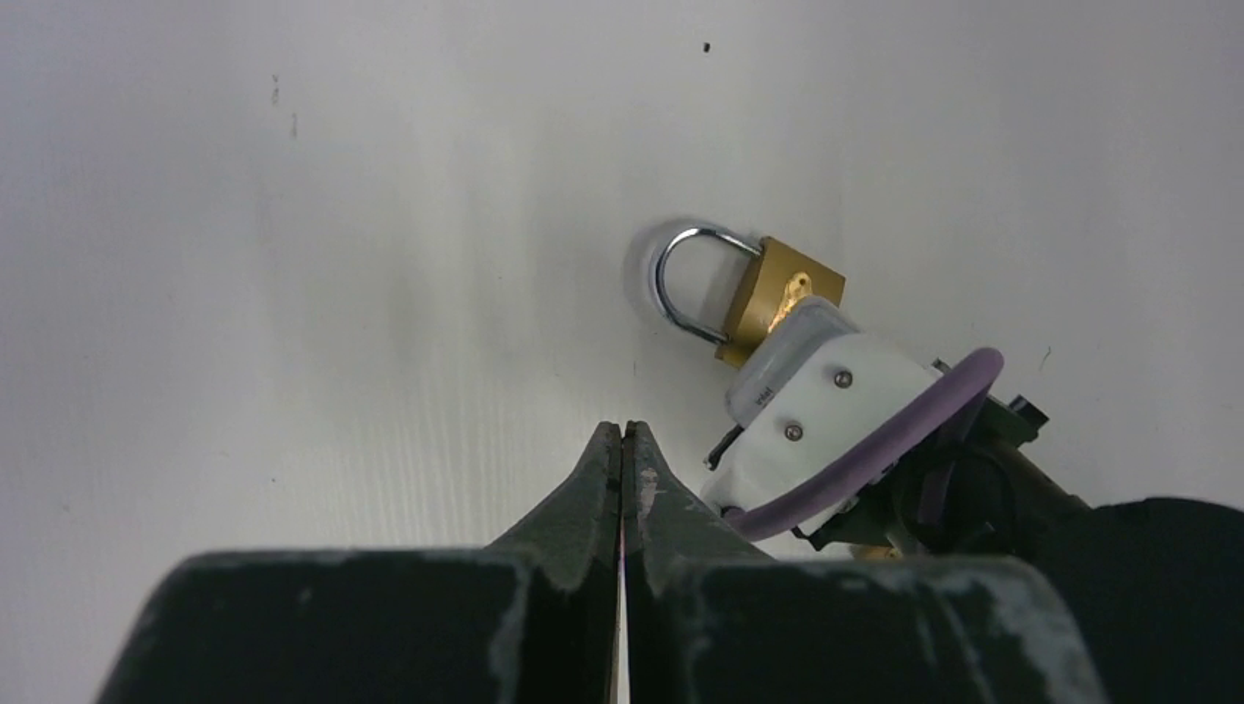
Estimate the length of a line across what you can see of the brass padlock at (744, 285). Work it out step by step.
Physical size ≈ 6.0 cm
Edge pixels: (713, 342), (771, 238)
Size in pixels = √((771 − 713)² + (342 − 238)²) = 119 px
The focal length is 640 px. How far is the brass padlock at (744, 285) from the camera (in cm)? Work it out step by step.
Distance = focal length × physical size ÷ size in pixels = 640 × 6.0 ÷ 119 = 32.3 cm
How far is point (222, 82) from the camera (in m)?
0.26
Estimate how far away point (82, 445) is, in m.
0.26
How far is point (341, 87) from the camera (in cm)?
27.5
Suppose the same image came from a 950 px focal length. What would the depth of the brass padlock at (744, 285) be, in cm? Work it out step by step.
Distance = focal length × physical size ÷ size in pixels = 950 × 6.0 ÷ 119 = 47.9 cm
